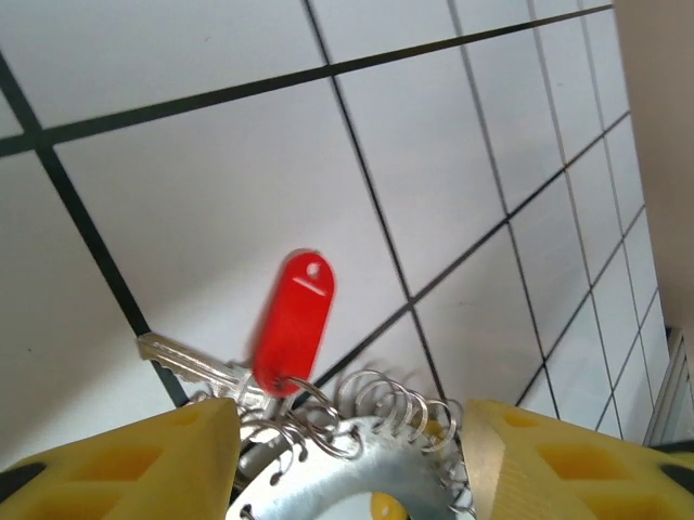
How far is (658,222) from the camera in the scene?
0.520 m

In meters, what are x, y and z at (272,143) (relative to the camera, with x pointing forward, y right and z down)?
(0.142, -0.024, -0.039)

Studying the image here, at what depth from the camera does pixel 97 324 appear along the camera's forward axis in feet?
0.347

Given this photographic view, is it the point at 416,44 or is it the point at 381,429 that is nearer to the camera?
the point at 381,429

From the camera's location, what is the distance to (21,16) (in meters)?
0.098

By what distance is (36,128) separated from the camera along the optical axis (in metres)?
0.099

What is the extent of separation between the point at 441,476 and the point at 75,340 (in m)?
0.165

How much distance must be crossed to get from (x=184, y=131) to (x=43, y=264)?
51 mm

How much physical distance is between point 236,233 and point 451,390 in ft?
0.435

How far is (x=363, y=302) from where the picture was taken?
0.551ft

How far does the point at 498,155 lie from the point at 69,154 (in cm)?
21.2

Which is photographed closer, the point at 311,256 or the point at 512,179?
the point at 311,256

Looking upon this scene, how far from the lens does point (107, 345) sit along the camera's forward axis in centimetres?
10.7

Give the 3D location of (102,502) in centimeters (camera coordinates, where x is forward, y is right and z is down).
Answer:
(6.0, -3.4, 3.4)

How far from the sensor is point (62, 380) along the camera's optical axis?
0.330 feet

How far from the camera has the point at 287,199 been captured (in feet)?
0.477

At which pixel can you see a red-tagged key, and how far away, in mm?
(293, 323), 142 mm
